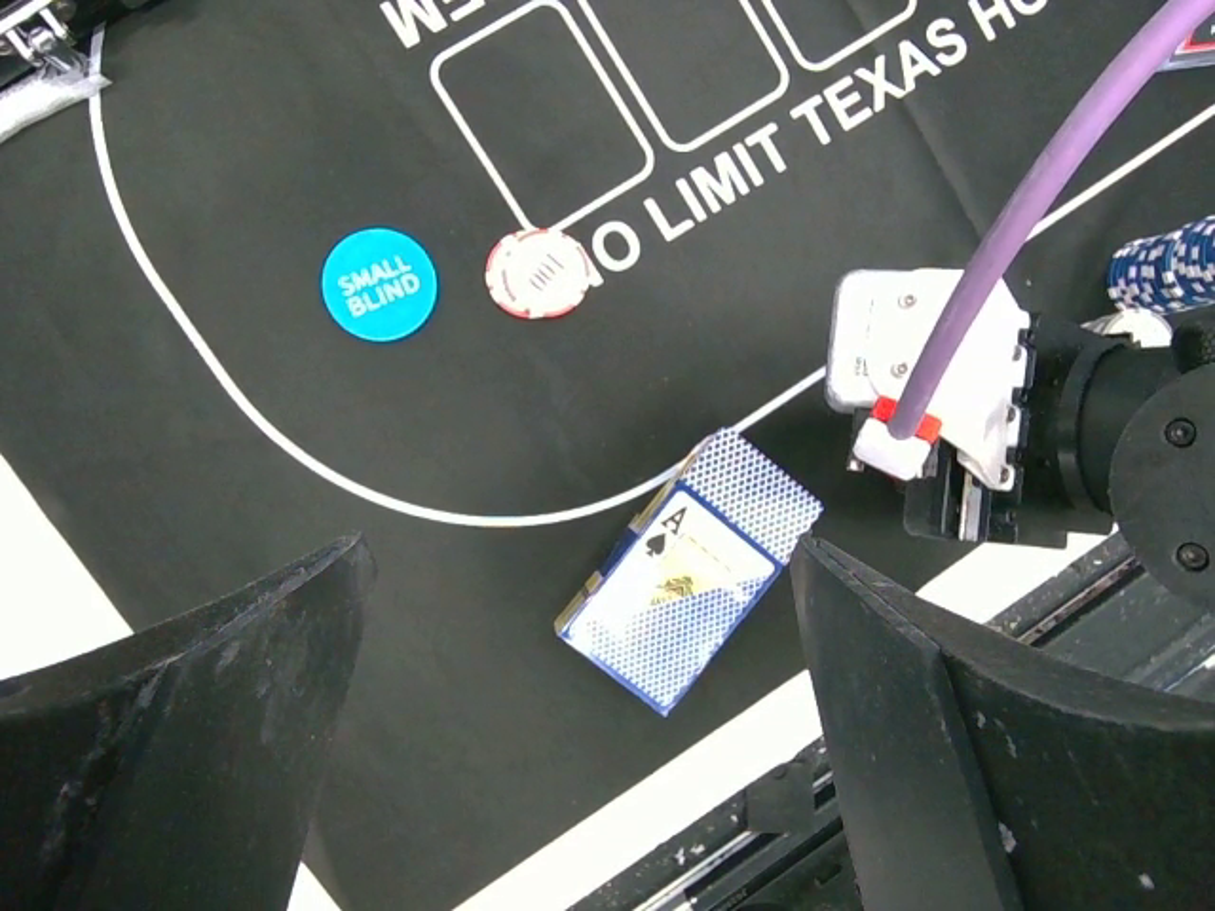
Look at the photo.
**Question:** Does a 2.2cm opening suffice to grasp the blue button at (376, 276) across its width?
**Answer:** no

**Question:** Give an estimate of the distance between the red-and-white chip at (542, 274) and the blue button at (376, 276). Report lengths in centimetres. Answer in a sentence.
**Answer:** Measured in 3D, the distance from the red-and-white chip at (542, 274) to the blue button at (376, 276) is 7.4cm.

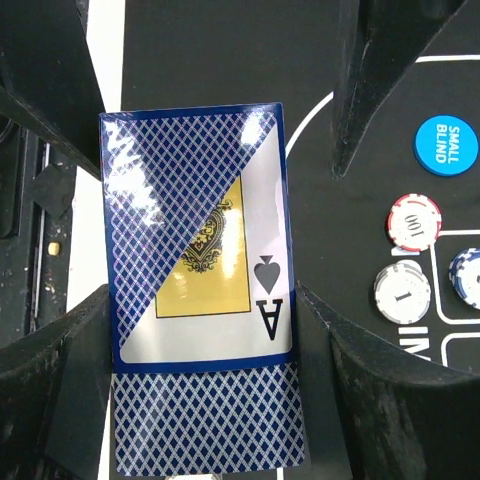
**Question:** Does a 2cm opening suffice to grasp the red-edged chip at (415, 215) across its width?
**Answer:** no

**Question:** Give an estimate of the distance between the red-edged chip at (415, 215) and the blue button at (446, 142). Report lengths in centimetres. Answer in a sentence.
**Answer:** Measured in 3D, the distance from the red-edged chip at (415, 215) to the blue button at (446, 142) is 6.8cm.

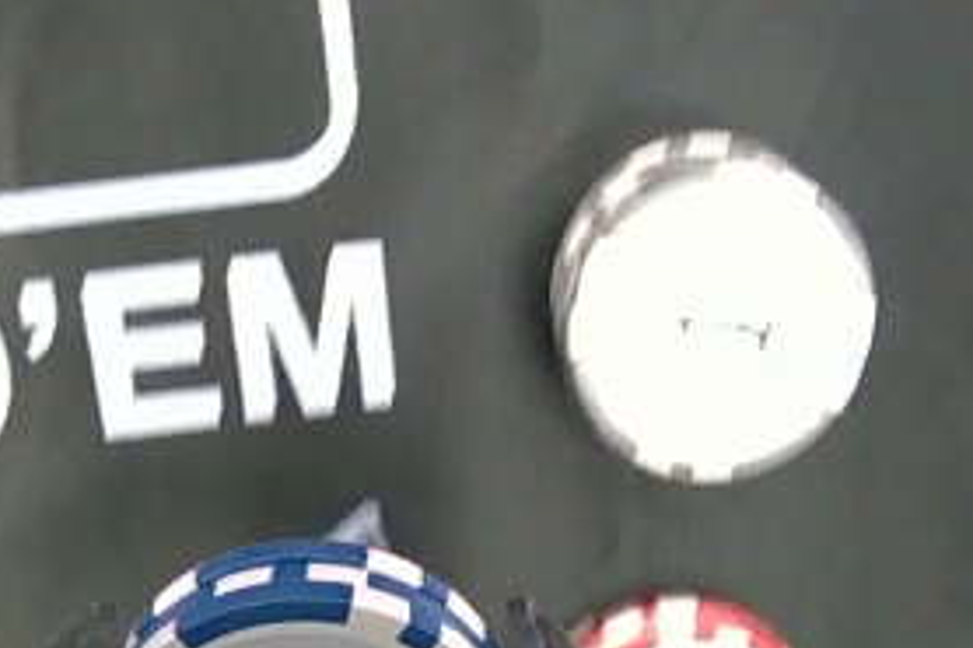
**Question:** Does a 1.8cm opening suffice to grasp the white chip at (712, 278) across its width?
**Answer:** no

